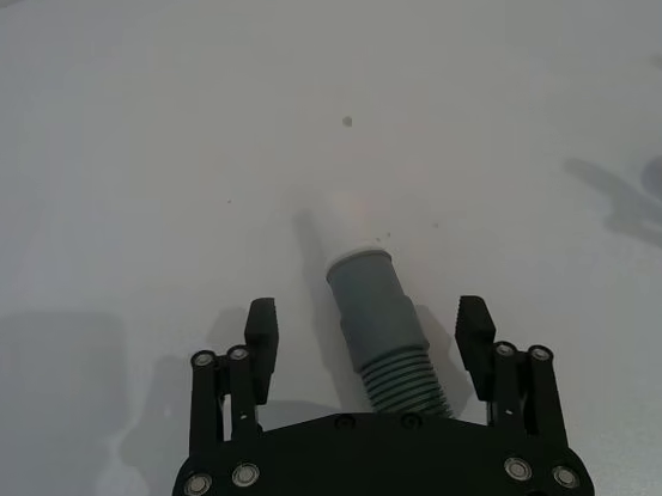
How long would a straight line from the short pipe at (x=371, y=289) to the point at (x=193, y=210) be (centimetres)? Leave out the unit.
8.1
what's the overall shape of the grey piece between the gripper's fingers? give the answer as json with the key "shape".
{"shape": "cylindrical"}
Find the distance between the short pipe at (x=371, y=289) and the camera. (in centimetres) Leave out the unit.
15.6
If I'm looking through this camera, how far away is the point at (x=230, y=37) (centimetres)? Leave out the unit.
23.1
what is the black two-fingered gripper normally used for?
it's normally used for grasping and holding objects.
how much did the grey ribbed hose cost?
i can't tell its price from the photo.
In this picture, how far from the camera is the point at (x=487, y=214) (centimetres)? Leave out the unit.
18.3
